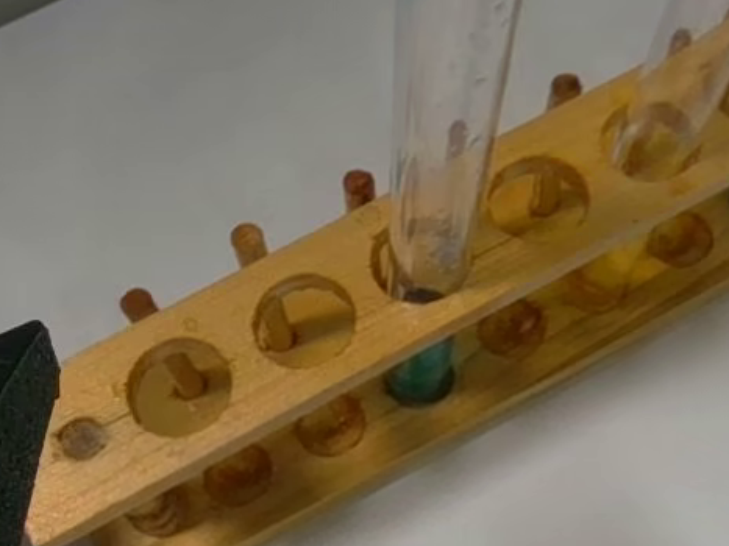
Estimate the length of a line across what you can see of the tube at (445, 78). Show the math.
Real span ≈ 1.7 cm
Edges: (393, 76), (504, 81)
Span in pixels = √((504 - 393)² + (81 - 76)²) = 111 px
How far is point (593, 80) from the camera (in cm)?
33.6
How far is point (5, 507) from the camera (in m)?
0.104
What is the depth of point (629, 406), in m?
0.295
